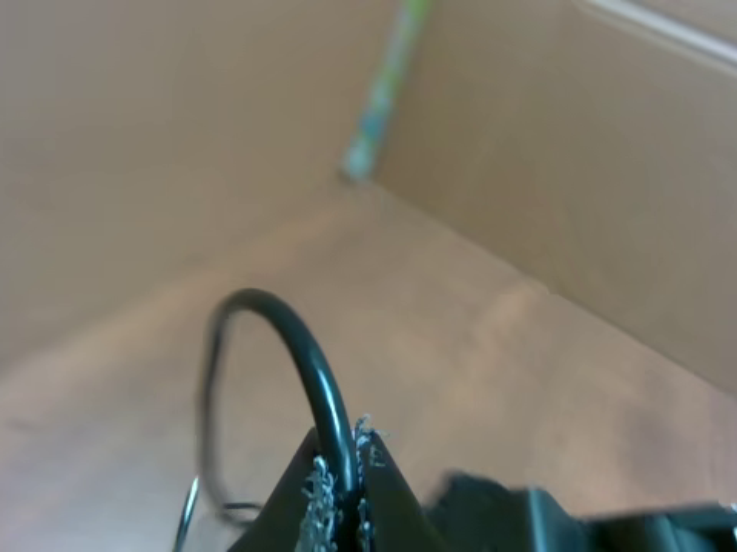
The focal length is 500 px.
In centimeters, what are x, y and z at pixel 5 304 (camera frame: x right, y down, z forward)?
(-35.0, 2.7, 46.6)

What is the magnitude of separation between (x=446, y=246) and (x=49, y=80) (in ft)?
2.236

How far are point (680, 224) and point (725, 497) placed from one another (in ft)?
1.285

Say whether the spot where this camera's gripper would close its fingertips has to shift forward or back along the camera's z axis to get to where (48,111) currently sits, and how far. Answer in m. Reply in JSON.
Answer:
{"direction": "forward", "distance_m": 0.306}

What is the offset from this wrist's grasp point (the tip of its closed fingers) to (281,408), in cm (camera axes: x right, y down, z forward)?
(-9.5, 11.8, 47.3)

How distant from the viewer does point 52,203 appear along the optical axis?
0.452 metres

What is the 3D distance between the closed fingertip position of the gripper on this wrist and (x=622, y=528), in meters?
0.252

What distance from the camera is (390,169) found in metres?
0.991

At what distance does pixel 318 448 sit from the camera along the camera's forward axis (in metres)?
0.081

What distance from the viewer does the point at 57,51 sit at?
0.380 m

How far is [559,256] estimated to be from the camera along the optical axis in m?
0.901

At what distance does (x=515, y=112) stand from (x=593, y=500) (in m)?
0.586

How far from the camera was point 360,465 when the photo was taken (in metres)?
0.077

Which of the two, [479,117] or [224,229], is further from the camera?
[479,117]

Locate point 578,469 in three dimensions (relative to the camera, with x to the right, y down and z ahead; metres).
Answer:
(0.265, 0.246, 0.636)

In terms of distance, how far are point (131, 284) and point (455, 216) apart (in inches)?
23.52

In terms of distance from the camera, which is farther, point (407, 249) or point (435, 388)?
point (407, 249)

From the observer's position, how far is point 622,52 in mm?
722

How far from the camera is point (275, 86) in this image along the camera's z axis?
0.642 meters

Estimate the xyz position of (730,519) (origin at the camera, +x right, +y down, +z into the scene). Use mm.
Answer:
(191, 129, 267)

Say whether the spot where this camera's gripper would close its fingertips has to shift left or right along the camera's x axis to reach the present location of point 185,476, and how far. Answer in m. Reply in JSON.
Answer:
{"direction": "left", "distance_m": 0.175}

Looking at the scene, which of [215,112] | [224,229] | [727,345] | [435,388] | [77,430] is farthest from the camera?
[727,345]

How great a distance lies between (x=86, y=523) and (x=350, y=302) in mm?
422

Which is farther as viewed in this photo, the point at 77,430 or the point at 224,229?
the point at 224,229

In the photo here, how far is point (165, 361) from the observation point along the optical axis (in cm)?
56.6

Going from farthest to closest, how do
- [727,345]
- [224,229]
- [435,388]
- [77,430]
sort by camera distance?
1. [727,345]
2. [224,229]
3. [435,388]
4. [77,430]

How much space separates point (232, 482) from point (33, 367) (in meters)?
0.245
